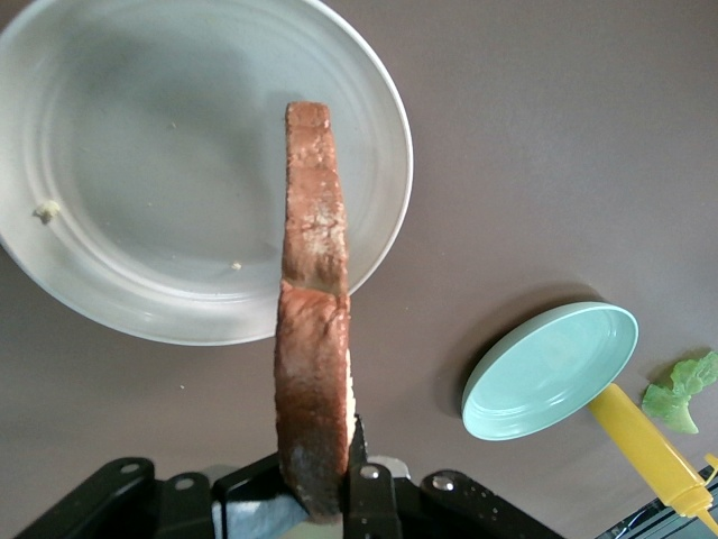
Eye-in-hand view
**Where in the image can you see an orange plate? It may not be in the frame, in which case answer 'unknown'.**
unknown

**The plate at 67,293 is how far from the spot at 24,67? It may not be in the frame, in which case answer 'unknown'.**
Going straight from the spot at 24,67 to the plate at 67,293 covers 10.5 centimetres.

